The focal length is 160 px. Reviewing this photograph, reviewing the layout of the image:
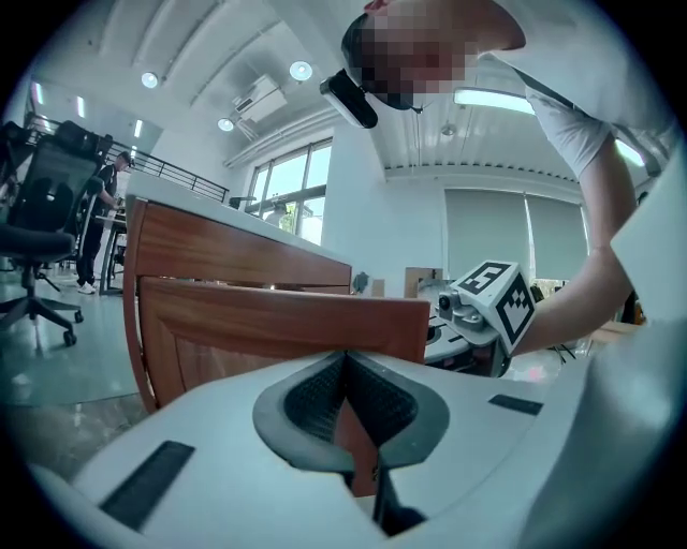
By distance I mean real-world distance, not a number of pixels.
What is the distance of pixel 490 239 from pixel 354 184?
116.59 inches

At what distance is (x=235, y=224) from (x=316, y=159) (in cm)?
536.1

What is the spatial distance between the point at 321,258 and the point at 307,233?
13.019 ft

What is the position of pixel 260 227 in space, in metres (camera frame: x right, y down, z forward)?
(-0.143, -0.076, 0.256)

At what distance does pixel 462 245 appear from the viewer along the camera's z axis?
2.58 meters

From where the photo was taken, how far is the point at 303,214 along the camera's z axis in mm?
4307

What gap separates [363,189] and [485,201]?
2.53 metres

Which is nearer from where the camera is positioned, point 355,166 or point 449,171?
point 449,171

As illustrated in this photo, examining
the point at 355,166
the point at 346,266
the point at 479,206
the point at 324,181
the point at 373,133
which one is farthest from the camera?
the point at 324,181

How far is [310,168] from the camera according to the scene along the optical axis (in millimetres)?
4368

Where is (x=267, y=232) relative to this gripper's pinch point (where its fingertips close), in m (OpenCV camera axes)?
(-0.144, -0.125, 0.162)

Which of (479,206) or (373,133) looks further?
(479,206)

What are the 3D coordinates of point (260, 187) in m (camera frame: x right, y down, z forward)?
(-3.074, -3.136, 5.226)

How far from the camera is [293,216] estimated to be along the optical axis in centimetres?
437.7

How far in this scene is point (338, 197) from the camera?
346.2 cm

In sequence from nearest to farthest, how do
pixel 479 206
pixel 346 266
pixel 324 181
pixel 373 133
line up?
pixel 346 266 → pixel 373 133 → pixel 479 206 → pixel 324 181

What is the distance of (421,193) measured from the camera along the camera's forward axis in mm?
2821

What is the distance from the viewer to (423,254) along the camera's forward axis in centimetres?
274.9

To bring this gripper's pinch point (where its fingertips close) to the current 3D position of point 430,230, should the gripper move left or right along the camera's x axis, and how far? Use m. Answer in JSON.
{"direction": "right", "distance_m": 1.588}

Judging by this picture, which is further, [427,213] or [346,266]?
[427,213]

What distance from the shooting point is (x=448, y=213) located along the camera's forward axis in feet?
8.86

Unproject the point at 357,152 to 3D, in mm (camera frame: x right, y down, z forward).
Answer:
(340, -2849, 3369)

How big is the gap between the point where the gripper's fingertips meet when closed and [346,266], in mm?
504

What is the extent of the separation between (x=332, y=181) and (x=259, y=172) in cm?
394.4

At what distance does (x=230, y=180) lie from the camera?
5601mm

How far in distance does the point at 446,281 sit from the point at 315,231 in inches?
126.44
